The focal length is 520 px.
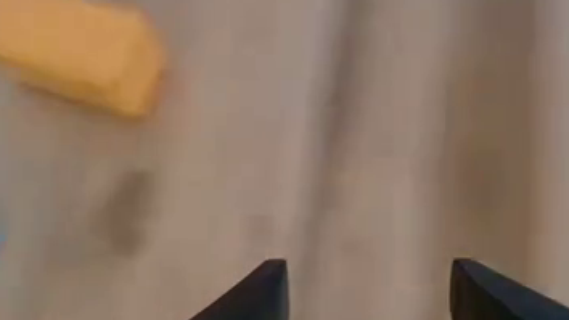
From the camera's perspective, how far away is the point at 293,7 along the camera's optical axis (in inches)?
8.43

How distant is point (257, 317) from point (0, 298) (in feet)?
0.491

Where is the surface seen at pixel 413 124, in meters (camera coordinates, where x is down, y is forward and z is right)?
(-0.013, 0.191, 0.048)

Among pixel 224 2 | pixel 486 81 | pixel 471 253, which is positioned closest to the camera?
pixel 471 253

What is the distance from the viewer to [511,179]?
0.180 m

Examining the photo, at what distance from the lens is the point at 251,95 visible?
20.3 cm

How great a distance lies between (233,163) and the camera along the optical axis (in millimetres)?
195

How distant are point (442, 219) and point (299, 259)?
5.2 centimetres

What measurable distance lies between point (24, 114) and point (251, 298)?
16.4cm

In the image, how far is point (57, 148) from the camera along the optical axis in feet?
0.677

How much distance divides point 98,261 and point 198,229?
37mm

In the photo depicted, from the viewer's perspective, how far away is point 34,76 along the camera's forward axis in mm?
203

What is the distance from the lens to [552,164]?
179mm

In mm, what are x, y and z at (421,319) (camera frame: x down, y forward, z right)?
(53, 168, 46)

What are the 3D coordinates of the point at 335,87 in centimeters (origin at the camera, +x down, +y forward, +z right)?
(-2.7, 20.0, 2.0)

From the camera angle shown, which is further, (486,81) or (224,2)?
(224,2)

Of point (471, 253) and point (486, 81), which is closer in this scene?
point (471, 253)

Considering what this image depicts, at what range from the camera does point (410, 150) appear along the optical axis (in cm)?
18.8

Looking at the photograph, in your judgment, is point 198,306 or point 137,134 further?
point 137,134

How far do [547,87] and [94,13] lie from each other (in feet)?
0.549

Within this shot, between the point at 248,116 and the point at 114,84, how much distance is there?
0.156 feet

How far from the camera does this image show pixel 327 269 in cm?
17.8

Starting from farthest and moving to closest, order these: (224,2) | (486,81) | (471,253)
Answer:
(224,2) → (486,81) → (471,253)
